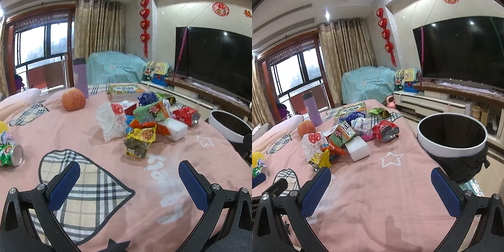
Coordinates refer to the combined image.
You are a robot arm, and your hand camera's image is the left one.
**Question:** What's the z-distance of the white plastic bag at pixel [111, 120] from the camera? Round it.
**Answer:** 27 cm

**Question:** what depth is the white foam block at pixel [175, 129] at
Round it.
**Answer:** 26 cm

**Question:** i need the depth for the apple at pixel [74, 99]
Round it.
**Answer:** 40 cm

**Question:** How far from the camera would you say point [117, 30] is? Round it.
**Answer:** 205 cm

